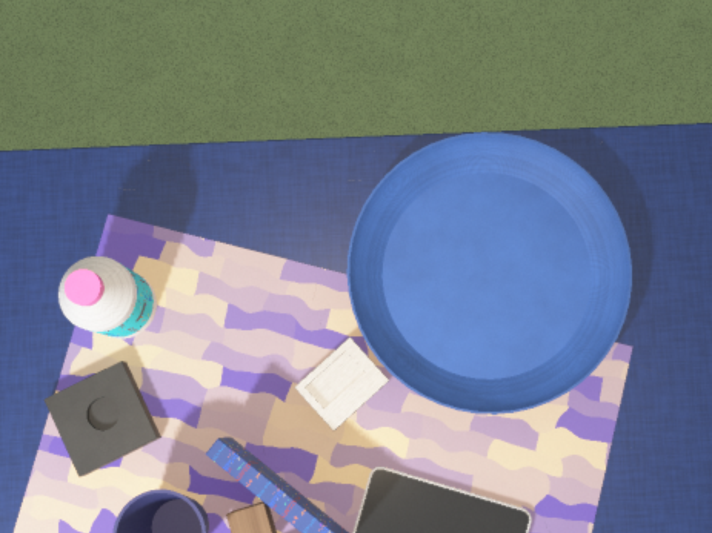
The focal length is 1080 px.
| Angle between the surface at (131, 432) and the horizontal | 0° |
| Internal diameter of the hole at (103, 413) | 31 millimetres |
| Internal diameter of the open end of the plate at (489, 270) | 262 millimetres |
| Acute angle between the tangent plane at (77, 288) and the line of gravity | 90° |
